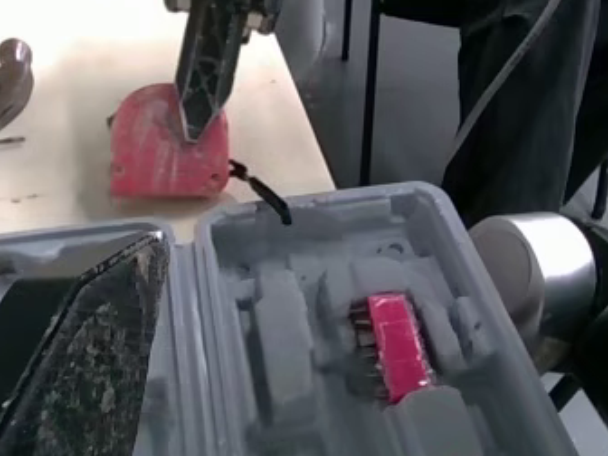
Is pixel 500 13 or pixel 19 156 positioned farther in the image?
pixel 500 13

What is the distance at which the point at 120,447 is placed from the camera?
84 mm

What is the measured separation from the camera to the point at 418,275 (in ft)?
0.97

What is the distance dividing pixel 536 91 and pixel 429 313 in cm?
68.1

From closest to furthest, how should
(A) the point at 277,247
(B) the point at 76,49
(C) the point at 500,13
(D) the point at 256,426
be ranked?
(D) the point at 256,426 < (A) the point at 277,247 < (B) the point at 76,49 < (C) the point at 500,13

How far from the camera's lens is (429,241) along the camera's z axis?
0.31 m

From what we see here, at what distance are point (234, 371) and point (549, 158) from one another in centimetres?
74.9

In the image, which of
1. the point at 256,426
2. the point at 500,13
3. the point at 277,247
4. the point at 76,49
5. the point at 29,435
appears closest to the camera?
the point at 29,435

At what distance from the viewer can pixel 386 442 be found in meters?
0.25

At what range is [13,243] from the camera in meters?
0.31

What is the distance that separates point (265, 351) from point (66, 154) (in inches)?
6.55

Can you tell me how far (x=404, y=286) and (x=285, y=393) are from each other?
0.226ft

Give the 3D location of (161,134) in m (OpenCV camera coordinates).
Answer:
(-0.068, -0.045, 0.347)

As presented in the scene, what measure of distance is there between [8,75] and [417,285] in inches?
10.32

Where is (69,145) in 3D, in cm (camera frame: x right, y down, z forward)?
(-12.1, -4.3, 37.5)

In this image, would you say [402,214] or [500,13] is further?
[500,13]

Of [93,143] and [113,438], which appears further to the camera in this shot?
[93,143]

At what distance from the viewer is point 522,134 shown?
90.1 centimetres

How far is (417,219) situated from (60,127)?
0.20 m

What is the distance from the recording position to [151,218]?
0.32 meters

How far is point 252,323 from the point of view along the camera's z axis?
28.5cm

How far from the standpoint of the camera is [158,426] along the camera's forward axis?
0.25 metres

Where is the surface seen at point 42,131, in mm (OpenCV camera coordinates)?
(-138, -52, 383)
